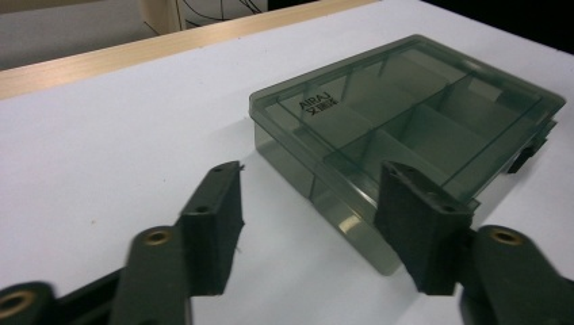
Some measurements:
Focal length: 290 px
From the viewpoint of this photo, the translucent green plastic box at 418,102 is 20.7 centimeters away.
